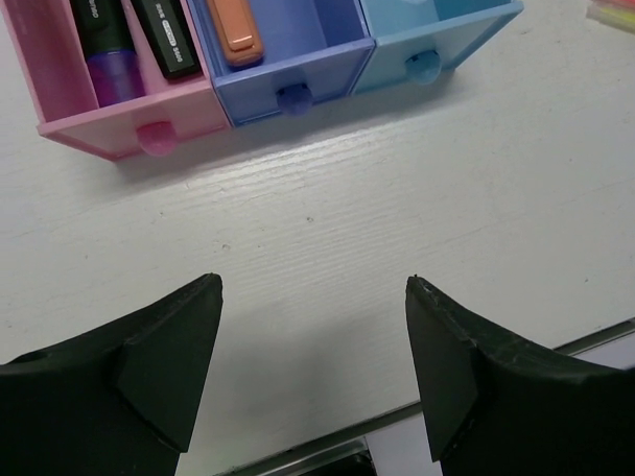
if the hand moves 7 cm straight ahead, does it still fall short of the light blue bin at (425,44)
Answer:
Yes
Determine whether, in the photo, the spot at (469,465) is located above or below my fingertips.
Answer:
In the photo, the spot at (469,465) is below the fingertips.
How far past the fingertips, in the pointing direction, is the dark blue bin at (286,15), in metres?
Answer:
Around 0.178 m forward.
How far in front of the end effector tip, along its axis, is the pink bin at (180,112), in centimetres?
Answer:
8.6 cm in the pointing direction.
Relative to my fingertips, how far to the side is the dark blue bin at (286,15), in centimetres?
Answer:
2.0 cm to the left, roughly.
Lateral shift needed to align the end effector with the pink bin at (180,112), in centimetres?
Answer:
Estimate: 6.4 cm to the left.
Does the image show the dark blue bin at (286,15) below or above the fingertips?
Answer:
In the image, the dark blue bin at (286,15) is above the fingertips.
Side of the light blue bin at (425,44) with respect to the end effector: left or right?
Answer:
Right, as far as I can tell.
